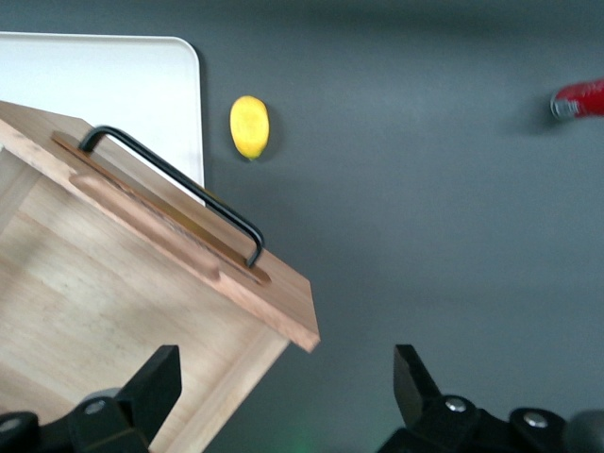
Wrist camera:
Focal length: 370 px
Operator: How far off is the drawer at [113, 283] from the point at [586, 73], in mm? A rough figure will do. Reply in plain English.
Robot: 698 mm or so.
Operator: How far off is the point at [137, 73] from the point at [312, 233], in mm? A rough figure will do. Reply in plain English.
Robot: 346 mm or so.
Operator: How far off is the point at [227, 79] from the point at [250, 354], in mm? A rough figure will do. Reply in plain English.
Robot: 383 mm or so.
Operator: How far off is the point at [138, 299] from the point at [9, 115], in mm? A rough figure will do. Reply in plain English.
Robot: 183 mm or so.
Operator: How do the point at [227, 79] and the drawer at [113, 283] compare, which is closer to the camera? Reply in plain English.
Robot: It's the drawer at [113, 283].
